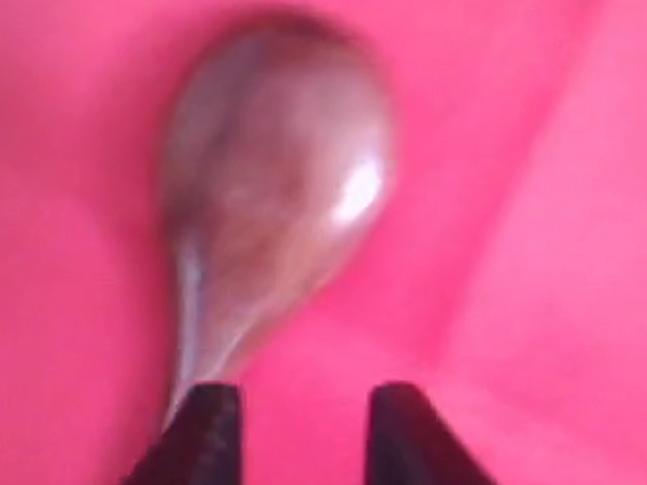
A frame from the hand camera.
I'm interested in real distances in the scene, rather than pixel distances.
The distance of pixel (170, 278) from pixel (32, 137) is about 0.038 m.
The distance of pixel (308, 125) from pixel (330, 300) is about 0.032 m.
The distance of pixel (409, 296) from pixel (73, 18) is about 0.077 m.
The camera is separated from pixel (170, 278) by 0.172 m.
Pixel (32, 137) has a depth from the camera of 0.178 m.
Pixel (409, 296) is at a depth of 0.164 m.
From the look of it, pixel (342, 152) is 0.153 m from the camera.
